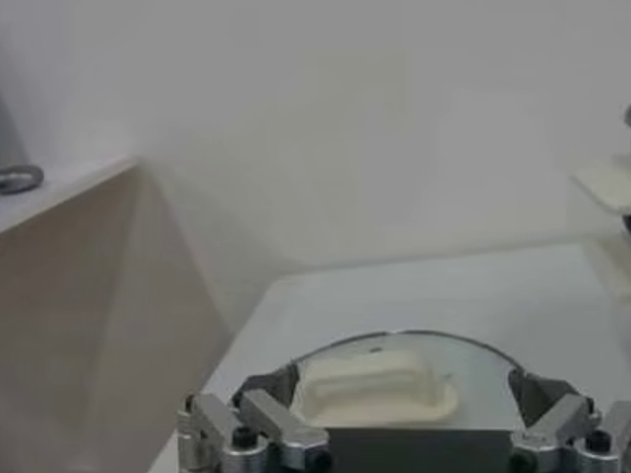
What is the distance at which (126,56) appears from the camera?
755mm

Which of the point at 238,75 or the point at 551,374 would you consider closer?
the point at 551,374

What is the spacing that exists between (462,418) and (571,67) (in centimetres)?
43.4

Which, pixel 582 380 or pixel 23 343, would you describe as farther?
pixel 23 343

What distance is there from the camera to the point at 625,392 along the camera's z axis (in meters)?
0.404

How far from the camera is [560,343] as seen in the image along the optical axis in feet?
1.595

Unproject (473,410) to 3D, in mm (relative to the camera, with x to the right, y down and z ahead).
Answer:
(132, 145, 432)

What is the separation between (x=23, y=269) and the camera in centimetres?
94.2

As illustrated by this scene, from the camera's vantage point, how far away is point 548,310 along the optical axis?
53.9 cm

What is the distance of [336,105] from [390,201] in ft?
0.475

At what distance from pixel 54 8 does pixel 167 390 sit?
1.992 ft

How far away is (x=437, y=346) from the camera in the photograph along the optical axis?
52.9 centimetres

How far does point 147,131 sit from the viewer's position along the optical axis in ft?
2.580

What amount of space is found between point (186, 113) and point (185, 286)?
0.268m

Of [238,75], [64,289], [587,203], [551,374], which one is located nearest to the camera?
[551,374]

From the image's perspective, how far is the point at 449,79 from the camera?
651 mm

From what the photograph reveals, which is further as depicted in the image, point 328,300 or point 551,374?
point 328,300

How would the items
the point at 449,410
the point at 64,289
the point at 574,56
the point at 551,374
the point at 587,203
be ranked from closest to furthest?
the point at 449,410, the point at 551,374, the point at 574,56, the point at 587,203, the point at 64,289

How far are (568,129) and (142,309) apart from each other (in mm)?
695

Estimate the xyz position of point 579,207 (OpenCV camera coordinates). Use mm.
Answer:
(342, -37, 657)

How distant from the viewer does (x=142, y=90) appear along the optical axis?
2.513ft

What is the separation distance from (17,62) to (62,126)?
0.100 meters

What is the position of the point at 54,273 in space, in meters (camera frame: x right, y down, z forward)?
(-0.417, 0.060, 0.925)
